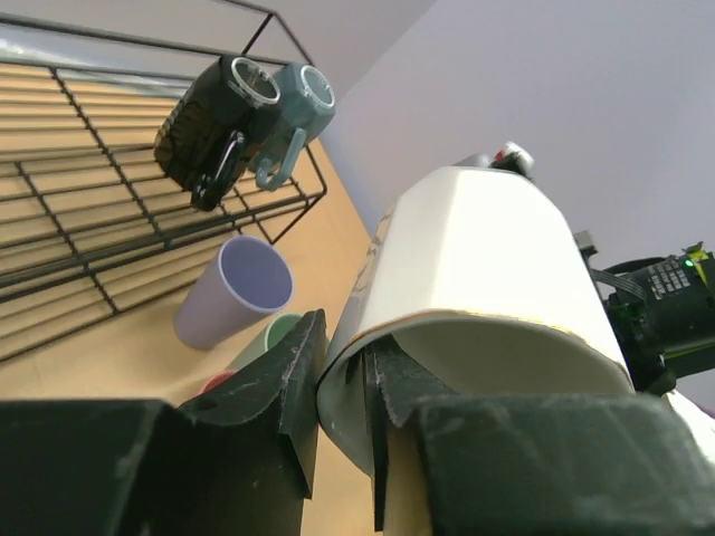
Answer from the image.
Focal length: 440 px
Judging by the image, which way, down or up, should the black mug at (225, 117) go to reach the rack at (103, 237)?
Down.
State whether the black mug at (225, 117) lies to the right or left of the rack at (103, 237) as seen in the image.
Right.
